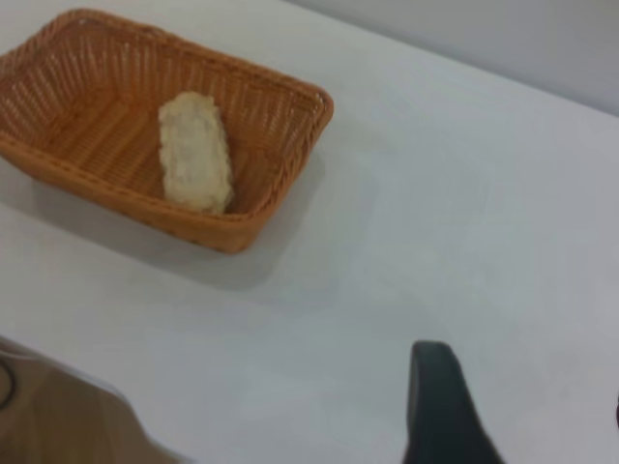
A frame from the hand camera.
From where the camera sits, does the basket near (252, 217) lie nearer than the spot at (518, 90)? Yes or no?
yes
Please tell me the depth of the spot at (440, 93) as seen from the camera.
72.1 cm or so.
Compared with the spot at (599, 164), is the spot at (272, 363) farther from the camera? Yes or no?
no
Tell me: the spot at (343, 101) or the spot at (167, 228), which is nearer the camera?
The spot at (167, 228) is the nearer one.
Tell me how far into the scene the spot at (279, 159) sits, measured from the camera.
Around 60.6 cm.
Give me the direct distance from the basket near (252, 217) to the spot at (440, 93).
That's roughly 37.2 cm.
